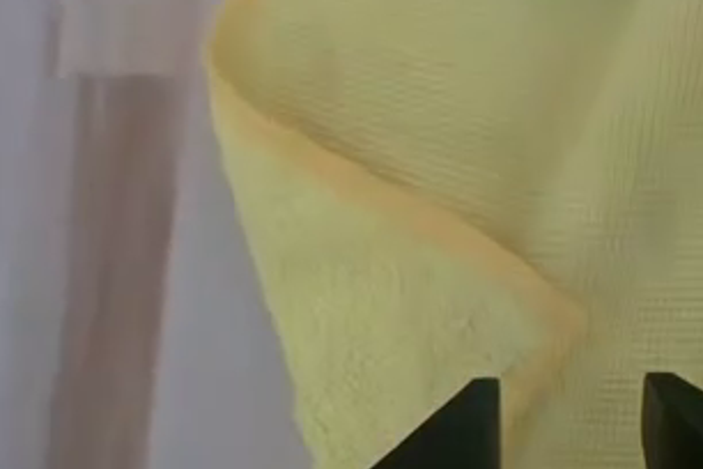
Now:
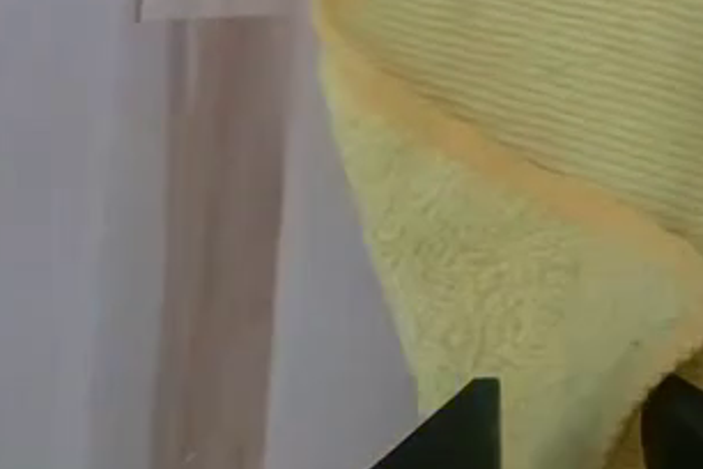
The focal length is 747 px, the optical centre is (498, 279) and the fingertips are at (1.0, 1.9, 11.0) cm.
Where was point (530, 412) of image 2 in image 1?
[397, 413]
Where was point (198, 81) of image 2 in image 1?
[102, 130]
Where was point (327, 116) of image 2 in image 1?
[217, 149]
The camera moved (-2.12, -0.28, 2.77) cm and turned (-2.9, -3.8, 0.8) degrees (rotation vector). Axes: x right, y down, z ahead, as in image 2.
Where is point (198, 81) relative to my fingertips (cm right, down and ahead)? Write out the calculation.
Match in image 1: (102, 130)
Lens distortion: small
Without the rotation = (102, 130) rotated by (2.9, 3.8, -0.8) degrees = (157, 101)
Parallax in x = 157 - 198 = -41 px
Pixels from centre = 157 - 498 = -341 px
Depth = (focal length · move right - pixels from centre · move ahead) / parallax = (747 · (-2.12) - (-341) · 2.77) / (-41) = (-1583.64 - (-944.57)) / (-41) = -639.07 / (-41) = 15.6 cm
Right of the camera = (x - centre x) · depth / focal length = (198 - 498) · 15.6 / 747 = -6.3 cm
Down from the camera = (y - centre y) · depth / focal length = (81 - 279) · 15.6 / 747 = -4.1 cm
Offset = (right, down, depth) - fingertips = (-6.3, -4.1, 15.6) - (1.0, 1.9, 11.0) = (-7.3, -6.0, 4.6) cm
Would closing now pinch that exact spot? no
